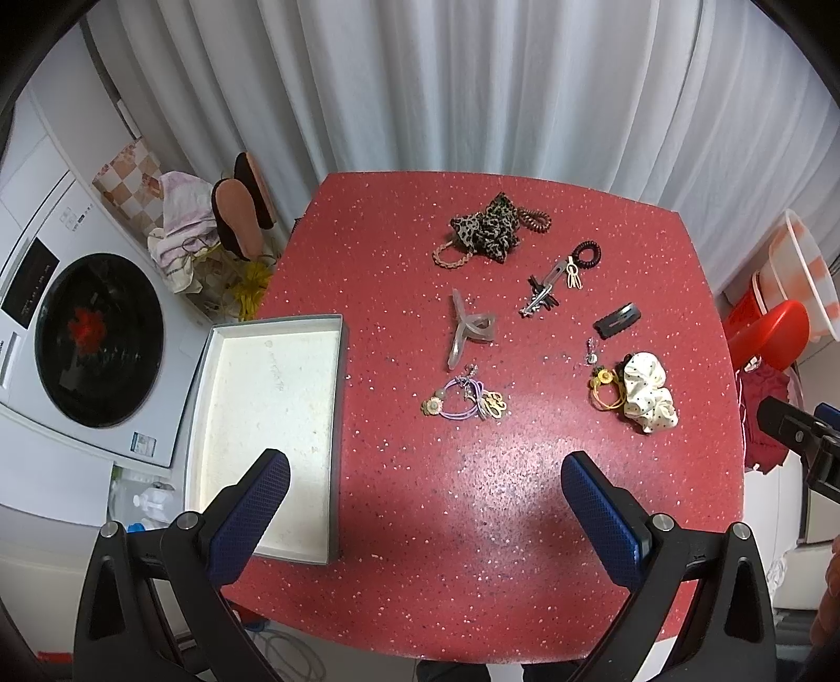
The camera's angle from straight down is 28 degrees.
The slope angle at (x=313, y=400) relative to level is 2 degrees.
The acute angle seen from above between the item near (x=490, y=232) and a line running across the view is 39 degrees.
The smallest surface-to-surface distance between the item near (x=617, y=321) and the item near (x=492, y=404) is 0.160 m.
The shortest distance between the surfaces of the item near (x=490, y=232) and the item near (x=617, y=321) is 0.153 m.
